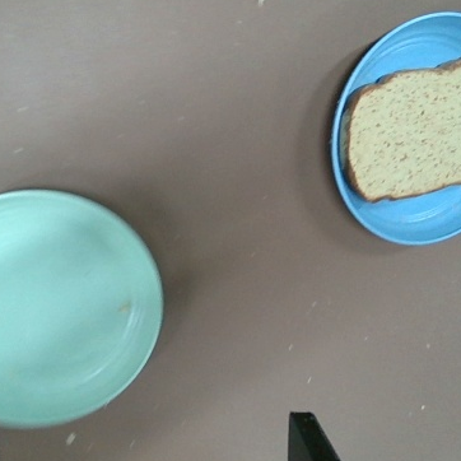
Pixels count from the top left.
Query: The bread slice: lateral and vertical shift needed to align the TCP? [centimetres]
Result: 21.8 centimeters to the right; 13.5 centimeters up
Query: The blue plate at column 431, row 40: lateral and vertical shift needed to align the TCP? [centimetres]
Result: 23.1 centimeters to the right; 20.8 centimeters up
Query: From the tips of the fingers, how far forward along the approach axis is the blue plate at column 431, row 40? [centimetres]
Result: 28.0 centimeters
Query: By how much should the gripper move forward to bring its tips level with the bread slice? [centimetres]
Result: 27.8 centimeters
